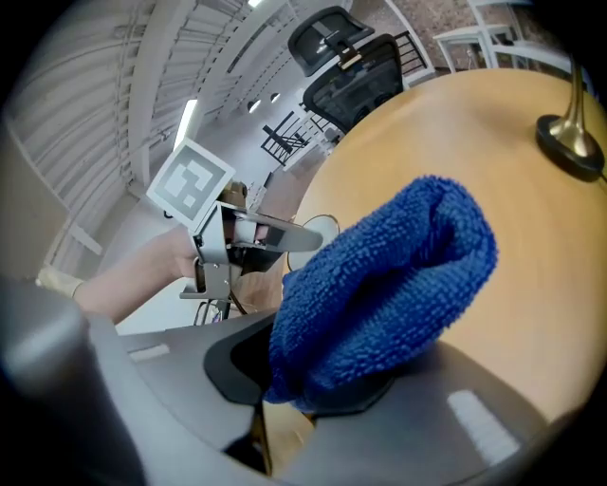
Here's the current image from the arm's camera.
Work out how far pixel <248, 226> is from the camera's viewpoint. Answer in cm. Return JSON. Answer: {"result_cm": 12.9}
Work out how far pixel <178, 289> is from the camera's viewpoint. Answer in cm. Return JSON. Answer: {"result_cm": 212.2}
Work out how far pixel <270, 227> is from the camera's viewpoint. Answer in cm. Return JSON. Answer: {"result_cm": 13.3}
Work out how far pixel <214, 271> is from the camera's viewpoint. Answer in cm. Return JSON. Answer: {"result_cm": 12.6}
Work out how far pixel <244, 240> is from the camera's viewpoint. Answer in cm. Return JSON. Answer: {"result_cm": 13.4}
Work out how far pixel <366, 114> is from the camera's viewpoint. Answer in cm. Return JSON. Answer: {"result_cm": 57.7}
